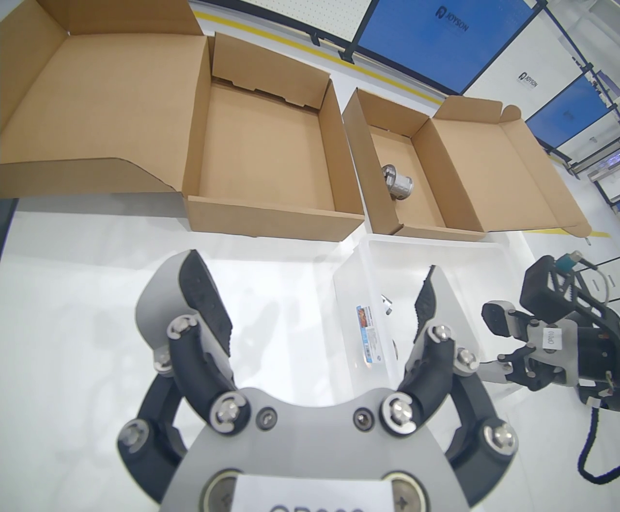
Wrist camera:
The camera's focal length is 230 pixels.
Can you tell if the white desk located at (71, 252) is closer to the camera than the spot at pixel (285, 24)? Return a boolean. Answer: true
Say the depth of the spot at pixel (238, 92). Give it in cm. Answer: The depth is 40.2 centimeters.
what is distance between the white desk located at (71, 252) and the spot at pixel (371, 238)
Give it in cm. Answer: Roughly 32.2 centimeters.
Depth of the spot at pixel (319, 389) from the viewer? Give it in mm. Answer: 264 millimeters from the camera.
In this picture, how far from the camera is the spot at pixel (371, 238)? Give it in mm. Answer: It's about 265 millimeters away.
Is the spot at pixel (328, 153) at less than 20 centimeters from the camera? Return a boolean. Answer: false
